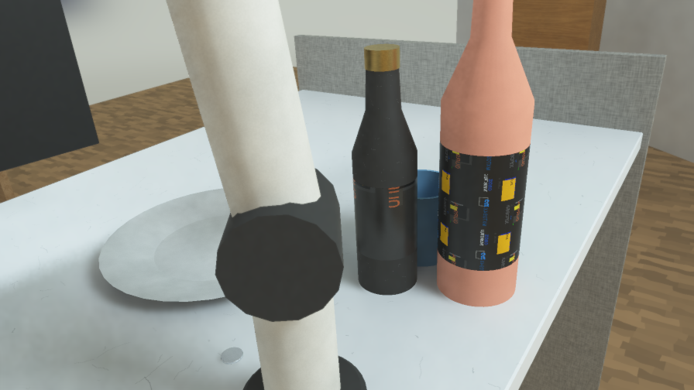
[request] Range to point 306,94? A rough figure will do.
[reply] 1225 millimetres
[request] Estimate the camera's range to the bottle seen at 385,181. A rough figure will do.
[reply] 459 millimetres
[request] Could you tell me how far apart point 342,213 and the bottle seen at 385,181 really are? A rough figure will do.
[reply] 218 millimetres
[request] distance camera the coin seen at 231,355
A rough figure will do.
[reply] 444 millimetres
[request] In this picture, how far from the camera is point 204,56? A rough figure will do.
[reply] 240 millimetres
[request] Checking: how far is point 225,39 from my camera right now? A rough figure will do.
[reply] 235 millimetres
